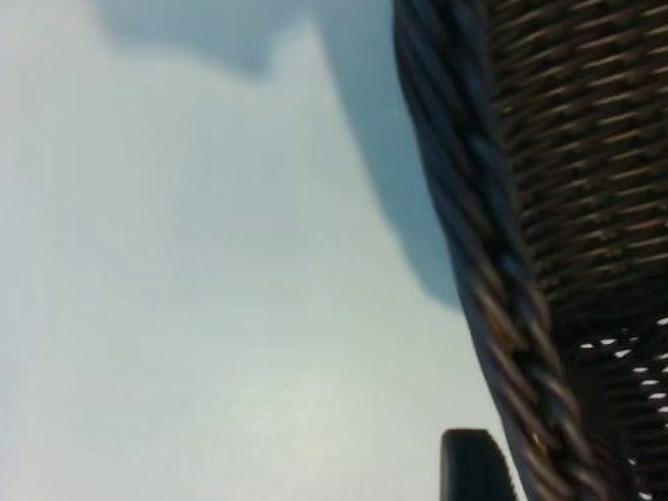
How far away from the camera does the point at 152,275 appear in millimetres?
234

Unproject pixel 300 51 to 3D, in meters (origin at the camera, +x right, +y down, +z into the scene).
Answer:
(-0.011, -0.066, 0.223)

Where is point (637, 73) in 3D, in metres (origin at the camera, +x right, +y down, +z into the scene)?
(0.105, -0.062, 0.238)

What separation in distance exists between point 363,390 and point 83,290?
10.8 centimetres

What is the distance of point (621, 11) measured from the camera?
0.232m

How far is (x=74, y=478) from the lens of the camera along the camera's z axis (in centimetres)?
24.9

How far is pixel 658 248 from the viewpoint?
0.835ft

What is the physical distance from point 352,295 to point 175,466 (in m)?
0.093

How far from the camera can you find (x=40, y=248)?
0.226m

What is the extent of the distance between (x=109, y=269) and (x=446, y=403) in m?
0.137

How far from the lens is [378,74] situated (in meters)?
0.228

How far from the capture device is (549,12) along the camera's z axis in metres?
0.228

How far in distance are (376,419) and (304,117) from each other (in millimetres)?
118

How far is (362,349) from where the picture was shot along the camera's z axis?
250 mm

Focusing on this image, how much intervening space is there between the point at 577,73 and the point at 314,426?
6.25 inches

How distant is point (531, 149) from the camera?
0.240 meters

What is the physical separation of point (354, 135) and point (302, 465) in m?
0.127

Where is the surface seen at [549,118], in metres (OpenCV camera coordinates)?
(0.075, -0.046, 0.238)
